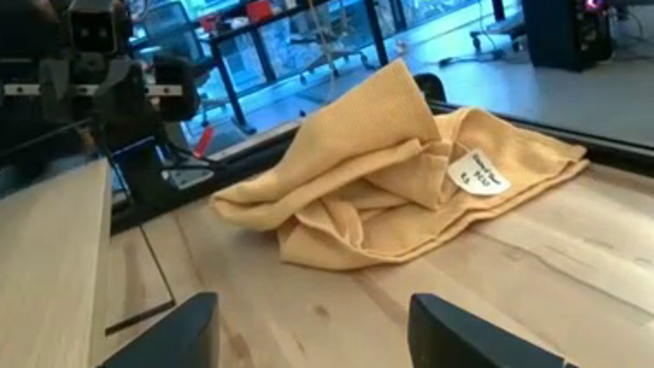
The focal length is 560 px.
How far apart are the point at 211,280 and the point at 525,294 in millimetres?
277

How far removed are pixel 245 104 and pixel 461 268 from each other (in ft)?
14.70

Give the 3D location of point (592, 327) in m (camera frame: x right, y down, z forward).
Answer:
(0.151, 0.082, 0.330)

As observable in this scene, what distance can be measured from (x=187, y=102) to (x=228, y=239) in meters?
0.15

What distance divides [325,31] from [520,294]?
4.58 m

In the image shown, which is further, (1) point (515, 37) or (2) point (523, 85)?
(1) point (515, 37)

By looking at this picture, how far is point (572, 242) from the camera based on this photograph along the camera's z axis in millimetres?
414

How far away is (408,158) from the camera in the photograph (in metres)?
0.49

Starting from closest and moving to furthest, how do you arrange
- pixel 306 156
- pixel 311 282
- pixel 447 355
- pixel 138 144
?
pixel 447 355 < pixel 311 282 < pixel 306 156 < pixel 138 144

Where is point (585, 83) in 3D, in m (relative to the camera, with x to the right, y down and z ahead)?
(1.379, -0.531, 3.183)

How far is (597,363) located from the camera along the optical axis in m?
0.30

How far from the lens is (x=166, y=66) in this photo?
551 mm

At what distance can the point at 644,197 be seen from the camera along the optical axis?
1.440 feet

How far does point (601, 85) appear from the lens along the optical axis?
3112mm

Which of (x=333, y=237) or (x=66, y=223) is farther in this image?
(x=333, y=237)

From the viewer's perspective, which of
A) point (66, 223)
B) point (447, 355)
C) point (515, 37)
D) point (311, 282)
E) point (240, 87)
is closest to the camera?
point (447, 355)

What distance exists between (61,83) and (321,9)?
4433 mm

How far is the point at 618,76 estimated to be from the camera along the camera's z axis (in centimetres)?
313.8

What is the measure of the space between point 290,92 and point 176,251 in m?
4.30

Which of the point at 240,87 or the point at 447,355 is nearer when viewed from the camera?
the point at 447,355

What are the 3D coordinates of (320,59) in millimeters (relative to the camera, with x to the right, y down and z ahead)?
(-71, -1034, 4805)

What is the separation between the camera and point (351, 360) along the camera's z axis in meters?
0.36

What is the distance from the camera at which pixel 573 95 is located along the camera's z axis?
3077 mm
